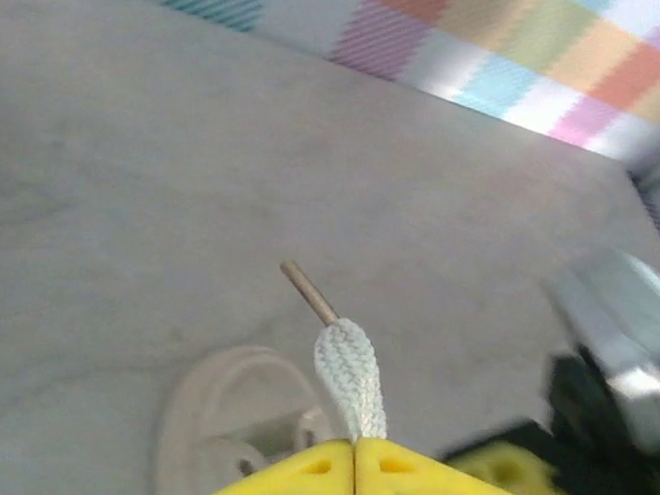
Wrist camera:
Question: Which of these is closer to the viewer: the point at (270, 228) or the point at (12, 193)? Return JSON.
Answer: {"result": "point at (12, 193)"}

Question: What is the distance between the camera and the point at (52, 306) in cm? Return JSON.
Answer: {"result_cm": 31.1}

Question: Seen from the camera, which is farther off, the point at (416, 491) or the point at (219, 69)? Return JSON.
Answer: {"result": "point at (219, 69)"}

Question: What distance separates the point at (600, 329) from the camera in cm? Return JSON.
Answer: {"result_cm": 13.2}

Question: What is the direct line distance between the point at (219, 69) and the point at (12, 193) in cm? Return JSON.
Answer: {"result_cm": 22.4}

